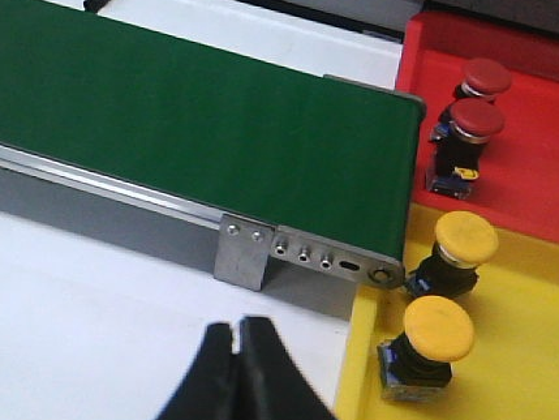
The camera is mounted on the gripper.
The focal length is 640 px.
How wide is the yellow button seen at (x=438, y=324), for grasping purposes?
3.6 cm

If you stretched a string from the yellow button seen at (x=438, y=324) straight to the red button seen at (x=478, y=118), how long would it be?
17.9 cm

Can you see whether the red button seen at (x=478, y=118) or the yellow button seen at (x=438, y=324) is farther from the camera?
the red button

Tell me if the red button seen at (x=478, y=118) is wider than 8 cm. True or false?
false

